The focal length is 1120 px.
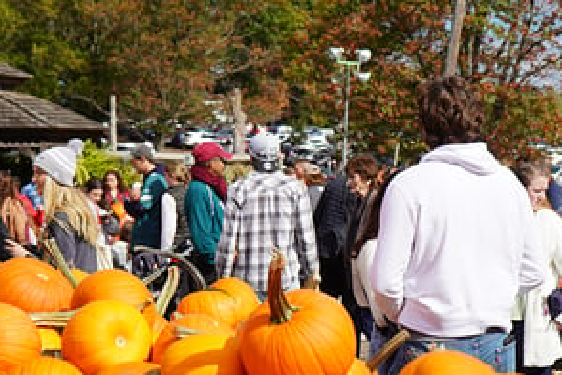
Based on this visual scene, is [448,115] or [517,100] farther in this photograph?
[517,100]

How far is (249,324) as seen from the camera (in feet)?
9.87

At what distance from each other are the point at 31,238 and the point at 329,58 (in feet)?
56.7

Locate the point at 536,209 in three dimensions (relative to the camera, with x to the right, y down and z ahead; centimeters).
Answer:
(152, 13, 669)

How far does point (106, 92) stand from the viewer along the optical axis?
1591 inches

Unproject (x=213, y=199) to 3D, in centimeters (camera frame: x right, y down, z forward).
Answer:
(-48, 9, 794)

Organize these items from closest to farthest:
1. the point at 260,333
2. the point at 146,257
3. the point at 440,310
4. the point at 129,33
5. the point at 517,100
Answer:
the point at 260,333 < the point at 440,310 < the point at 146,257 < the point at 517,100 < the point at 129,33

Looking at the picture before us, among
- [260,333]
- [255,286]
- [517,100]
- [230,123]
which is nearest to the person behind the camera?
[260,333]

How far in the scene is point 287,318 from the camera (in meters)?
2.90

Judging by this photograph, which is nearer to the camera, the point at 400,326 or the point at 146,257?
the point at 400,326

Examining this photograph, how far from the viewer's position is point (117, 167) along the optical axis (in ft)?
80.9

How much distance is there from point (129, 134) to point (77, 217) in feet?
133

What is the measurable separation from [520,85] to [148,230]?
49.7ft

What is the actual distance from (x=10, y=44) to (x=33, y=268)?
123ft

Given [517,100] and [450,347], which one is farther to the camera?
[517,100]

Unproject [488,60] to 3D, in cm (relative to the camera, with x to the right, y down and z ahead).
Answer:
(429, -263, 2312)

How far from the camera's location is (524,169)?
276 inches

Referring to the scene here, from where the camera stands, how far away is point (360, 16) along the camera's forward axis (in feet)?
77.2

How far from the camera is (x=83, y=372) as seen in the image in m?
3.14

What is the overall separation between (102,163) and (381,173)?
51.9ft

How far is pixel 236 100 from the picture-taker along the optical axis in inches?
1496

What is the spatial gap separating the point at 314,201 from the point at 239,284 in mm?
7540

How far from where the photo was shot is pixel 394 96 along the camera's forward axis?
914 inches
